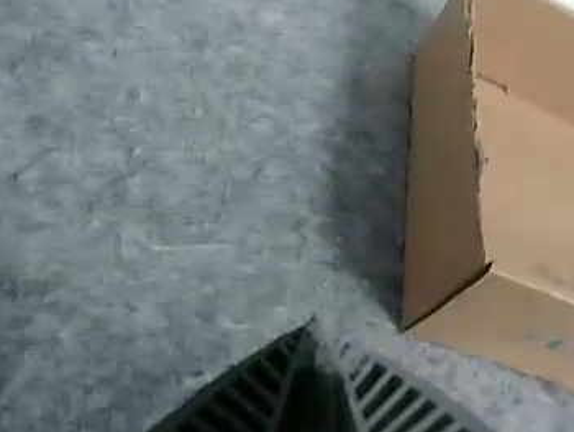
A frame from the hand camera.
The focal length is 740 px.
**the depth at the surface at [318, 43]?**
31.0 centimetres.

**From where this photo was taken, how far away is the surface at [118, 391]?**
20.0 centimetres.

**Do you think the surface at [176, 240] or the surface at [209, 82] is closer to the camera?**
The surface at [176, 240].

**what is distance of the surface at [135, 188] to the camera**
23.6 centimetres.

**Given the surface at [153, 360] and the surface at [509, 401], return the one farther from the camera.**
The surface at [509, 401].

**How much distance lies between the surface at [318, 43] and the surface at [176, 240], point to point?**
12.1 centimetres.

